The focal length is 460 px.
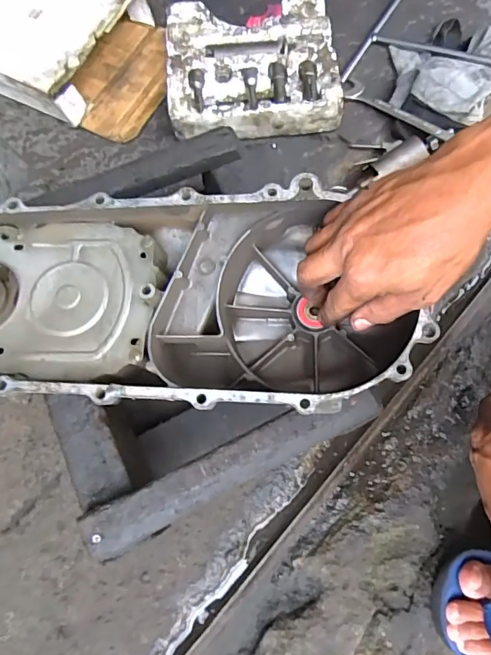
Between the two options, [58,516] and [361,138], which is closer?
[58,516]

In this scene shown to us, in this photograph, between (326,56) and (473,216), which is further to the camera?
(326,56)

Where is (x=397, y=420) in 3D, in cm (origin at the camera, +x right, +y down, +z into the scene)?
(17.3, 10.3, 51.4)

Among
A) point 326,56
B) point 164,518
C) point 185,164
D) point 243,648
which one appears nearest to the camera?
point 164,518

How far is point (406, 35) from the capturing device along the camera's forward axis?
0.616 meters

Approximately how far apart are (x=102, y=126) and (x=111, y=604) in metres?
0.554

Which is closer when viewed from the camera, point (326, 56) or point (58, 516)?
point (58, 516)

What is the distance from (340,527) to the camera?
48.9cm

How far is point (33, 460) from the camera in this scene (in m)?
0.522

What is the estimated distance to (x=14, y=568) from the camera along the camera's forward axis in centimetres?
49.7

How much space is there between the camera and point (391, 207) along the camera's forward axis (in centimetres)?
27.9

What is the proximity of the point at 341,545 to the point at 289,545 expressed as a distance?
2.08 inches

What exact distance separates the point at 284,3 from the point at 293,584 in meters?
0.706

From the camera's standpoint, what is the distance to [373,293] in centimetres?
29.5

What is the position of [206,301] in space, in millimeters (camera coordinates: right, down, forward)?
(-28, -22, 366)

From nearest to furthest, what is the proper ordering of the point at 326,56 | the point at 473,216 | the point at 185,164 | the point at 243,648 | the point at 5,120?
the point at 473,216 → the point at 185,164 → the point at 243,648 → the point at 326,56 → the point at 5,120

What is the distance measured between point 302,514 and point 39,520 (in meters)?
0.266

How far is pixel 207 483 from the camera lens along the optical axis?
0.361m

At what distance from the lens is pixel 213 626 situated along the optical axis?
479 millimetres

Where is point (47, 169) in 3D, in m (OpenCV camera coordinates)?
(-0.251, -0.207, 0.613)

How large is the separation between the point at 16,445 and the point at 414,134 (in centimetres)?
57.8

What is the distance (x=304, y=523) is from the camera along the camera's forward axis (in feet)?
1.623

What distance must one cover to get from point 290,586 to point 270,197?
389 mm
